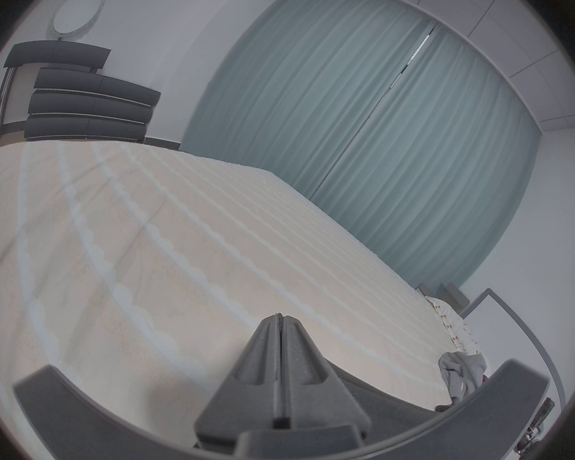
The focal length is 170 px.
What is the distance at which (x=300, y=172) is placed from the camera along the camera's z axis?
1.353 metres

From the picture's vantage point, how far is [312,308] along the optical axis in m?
0.237

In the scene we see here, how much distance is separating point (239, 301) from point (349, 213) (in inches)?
50.84

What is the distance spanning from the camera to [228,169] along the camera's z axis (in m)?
0.593

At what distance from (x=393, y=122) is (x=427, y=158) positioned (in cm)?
39.0

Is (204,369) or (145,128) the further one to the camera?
(145,128)

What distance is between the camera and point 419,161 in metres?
1.053

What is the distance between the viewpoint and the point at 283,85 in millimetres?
1195

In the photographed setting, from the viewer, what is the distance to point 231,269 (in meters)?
0.206

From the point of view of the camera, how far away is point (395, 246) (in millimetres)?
1260

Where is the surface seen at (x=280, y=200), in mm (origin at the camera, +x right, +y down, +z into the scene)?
(-28, -113, 636)

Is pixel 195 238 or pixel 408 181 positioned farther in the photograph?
pixel 408 181

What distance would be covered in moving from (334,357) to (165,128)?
2211mm

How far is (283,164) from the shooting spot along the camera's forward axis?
1.376 meters

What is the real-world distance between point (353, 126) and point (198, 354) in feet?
4.921

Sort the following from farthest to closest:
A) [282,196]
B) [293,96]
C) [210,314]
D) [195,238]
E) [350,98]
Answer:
[293,96] > [350,98] > [282,196] > [195,238] > [210,314]

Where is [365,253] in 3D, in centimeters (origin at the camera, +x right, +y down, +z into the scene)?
(41.1, 12.3, 83.0)

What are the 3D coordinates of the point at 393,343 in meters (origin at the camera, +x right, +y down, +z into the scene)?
(0.231, 0.242, 0.277)

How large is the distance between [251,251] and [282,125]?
1.387 m

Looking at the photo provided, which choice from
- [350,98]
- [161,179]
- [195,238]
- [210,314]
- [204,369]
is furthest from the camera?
[350,98]

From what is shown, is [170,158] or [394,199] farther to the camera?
[394,199]

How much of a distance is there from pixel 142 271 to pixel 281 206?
490 millimetres

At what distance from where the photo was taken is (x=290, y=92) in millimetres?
1198
